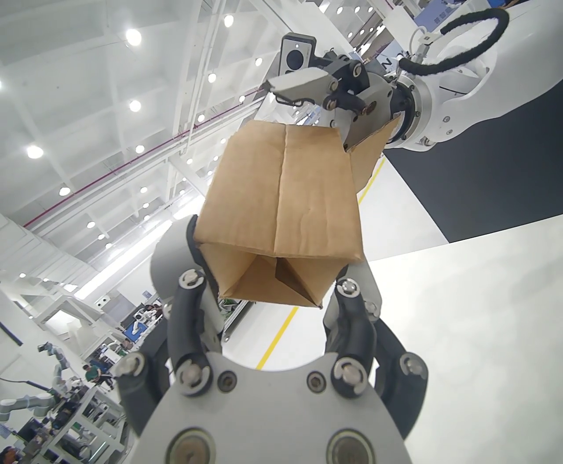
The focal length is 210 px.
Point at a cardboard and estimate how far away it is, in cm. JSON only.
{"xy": [278, 229], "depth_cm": 10.8}
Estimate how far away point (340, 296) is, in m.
0.09
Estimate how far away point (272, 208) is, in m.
0.12
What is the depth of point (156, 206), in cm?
683.7
